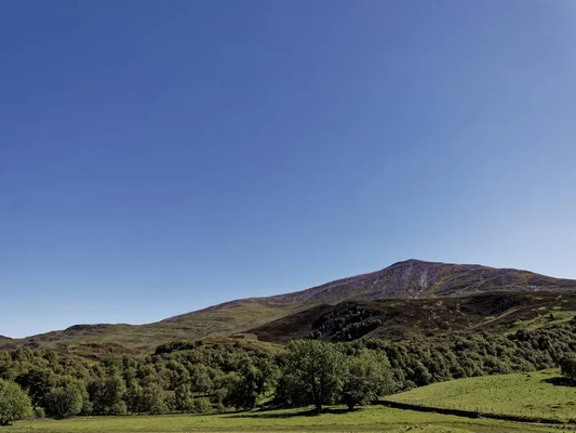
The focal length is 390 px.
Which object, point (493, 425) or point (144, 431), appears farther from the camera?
point (144, 431)

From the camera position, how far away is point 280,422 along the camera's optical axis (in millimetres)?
69425

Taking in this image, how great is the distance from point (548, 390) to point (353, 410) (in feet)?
121

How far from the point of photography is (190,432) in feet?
206

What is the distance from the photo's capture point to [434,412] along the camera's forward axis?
68.4 m

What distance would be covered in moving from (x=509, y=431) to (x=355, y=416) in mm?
26844

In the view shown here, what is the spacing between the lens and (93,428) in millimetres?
73475

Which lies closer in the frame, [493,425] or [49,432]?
[493,425]

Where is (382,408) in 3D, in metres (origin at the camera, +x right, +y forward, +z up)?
(18.68, 77.06, -38.40)

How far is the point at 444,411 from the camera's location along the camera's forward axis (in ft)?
221

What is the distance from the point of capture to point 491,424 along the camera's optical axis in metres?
56.8

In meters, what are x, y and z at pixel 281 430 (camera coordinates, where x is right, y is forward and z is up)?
(-1.04, 61.59, -34.19)

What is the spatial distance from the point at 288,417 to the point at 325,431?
19.2 metres

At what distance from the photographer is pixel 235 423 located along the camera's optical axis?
71112 millimetres

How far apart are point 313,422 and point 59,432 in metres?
44.8

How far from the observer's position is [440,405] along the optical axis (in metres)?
71.1

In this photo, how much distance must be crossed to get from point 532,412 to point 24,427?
94.4m

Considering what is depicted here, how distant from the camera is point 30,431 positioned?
71.6 meters

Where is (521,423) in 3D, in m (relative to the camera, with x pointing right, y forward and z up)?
(33.43, 55.66, -29.84)

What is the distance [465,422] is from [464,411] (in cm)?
562

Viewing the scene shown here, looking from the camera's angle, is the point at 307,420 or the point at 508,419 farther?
the point at 307,420
